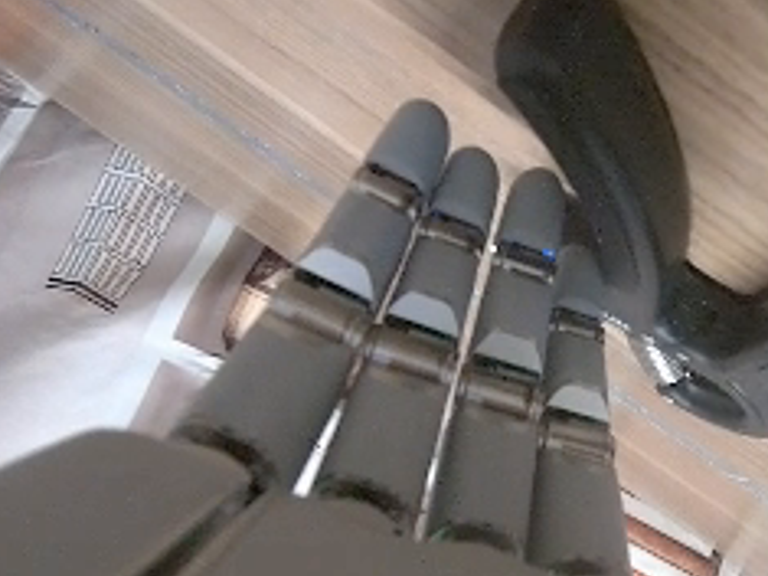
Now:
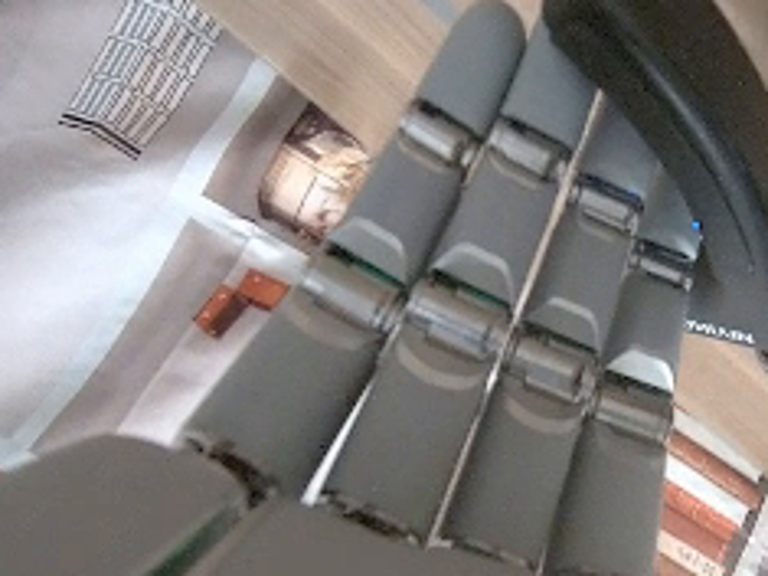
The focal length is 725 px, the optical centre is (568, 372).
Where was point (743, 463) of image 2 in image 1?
[692, 538]
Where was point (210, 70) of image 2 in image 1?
[177, 227]
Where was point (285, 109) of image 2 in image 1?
[243, 255]
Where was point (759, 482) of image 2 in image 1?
[712, 556]
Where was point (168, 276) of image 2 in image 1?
[145, 414]
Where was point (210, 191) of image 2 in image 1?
[180, 334]
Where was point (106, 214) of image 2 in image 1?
[87, 364]
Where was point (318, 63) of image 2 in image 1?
[261, 220]
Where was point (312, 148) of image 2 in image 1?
[270, 286]
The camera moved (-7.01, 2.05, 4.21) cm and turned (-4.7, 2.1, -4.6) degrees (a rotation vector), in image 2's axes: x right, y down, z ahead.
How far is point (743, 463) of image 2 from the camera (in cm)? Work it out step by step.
Match in image 1: (692, 538)
Lens distortion: small, but non-square pixels can throw off triangulation
Depth by eye ≈ 61.6 cm
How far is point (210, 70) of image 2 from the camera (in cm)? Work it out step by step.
Match in image 1: (177, 227)
Lens distortion: small, but non-square pixels can throw off triangulation
Depth by eye ≈ 54.6 cm
